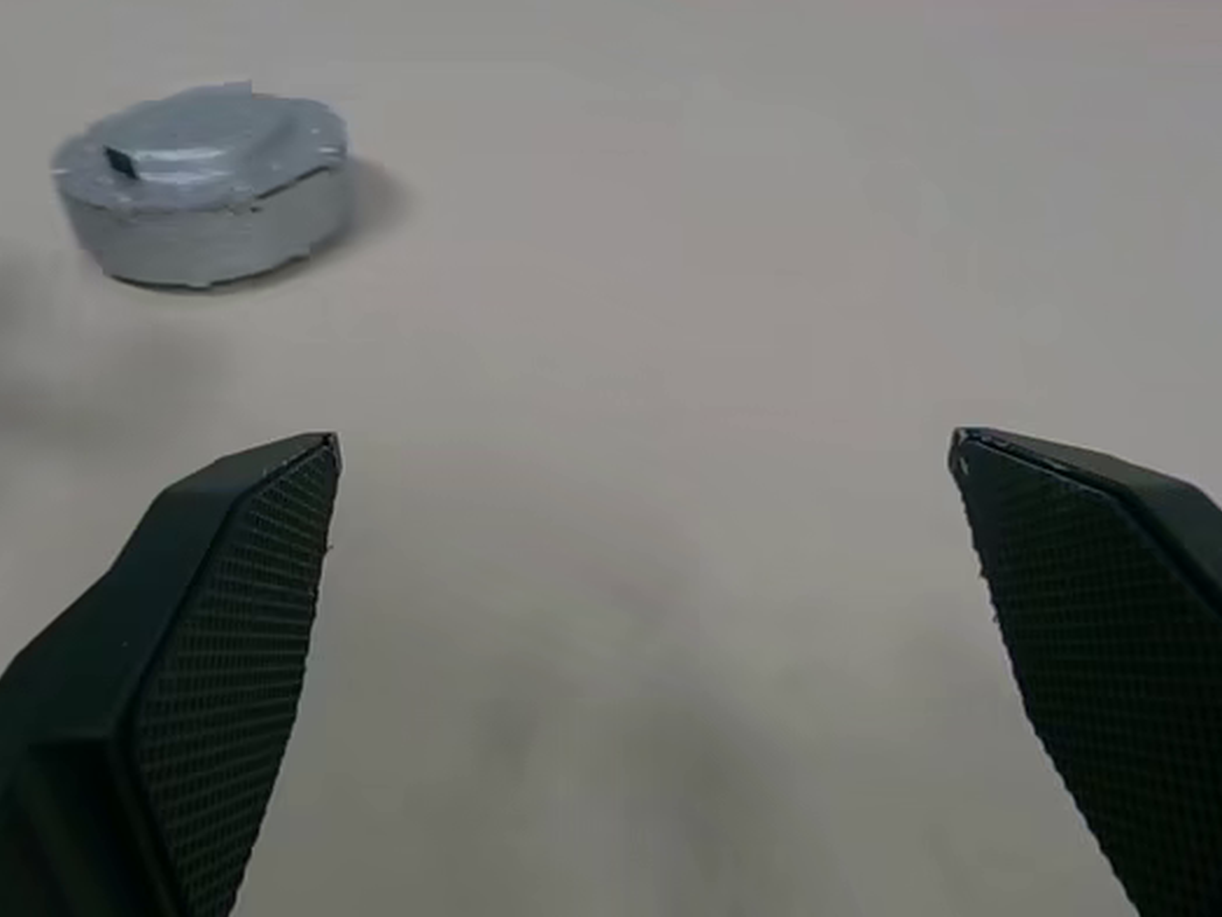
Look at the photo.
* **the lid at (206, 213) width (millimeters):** 83
